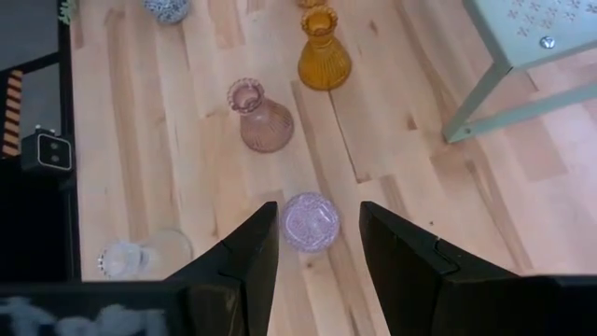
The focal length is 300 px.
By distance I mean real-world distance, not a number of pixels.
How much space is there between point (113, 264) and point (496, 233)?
1.296 feet

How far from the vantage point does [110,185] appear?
1.342 feet

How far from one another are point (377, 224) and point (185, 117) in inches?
15.08

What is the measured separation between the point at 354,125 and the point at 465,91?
14.1 cm

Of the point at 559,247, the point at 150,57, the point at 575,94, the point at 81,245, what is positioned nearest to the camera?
the point at 559,247

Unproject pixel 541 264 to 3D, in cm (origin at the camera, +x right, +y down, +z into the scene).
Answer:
(25.4, 10.0, 31.3)

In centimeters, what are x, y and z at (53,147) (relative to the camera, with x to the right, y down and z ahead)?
(-31.9, -2.7, 39.2)

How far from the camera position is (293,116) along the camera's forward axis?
1.293 ft

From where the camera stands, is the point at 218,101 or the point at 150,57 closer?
the point at 218,101

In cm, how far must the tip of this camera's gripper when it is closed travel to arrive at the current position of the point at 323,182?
26.0

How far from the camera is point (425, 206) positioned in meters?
0.344

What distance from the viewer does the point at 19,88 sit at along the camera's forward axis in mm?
469

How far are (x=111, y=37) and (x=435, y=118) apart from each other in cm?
49.3

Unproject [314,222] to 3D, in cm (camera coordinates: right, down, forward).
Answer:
(1.8, 5.7, 32.0)

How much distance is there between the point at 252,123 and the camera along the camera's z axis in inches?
13.85

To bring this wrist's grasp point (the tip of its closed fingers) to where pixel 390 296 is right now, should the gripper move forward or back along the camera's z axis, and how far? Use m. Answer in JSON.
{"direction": "back", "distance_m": 0.026}

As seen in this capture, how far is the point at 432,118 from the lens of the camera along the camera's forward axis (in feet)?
1.202

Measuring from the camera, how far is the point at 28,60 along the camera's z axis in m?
0.481

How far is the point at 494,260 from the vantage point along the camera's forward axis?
1.049ft

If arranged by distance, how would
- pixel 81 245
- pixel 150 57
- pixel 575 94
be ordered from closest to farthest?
pixel 575 94, pixel 81 245, pixel 150 57

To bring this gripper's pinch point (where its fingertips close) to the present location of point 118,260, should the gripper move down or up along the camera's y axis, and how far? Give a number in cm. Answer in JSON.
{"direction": "down", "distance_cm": 7.0}

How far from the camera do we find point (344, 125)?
0.381 m

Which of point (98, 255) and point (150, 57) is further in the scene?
point (150, 57)

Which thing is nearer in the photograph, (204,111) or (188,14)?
(204,111)

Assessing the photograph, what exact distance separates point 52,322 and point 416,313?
6.8 cm

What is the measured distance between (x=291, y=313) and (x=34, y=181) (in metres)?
0.405

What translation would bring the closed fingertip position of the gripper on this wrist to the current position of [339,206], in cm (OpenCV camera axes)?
(3.8, 2.6, 24.9)
